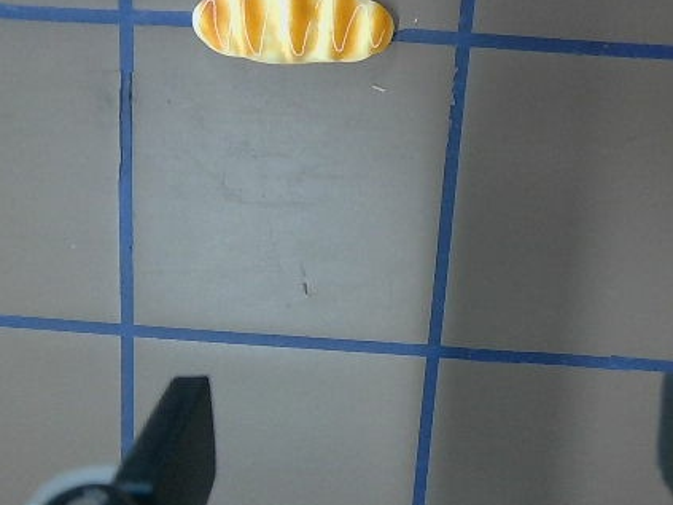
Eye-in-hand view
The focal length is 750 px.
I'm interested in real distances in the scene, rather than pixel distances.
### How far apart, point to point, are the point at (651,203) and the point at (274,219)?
27.9 cm

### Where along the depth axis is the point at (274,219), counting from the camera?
55.9 cm

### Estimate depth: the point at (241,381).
59.9 cm

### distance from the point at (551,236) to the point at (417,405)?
17.0 cm

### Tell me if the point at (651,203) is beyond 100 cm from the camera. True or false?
False

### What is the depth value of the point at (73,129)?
55.1 cm

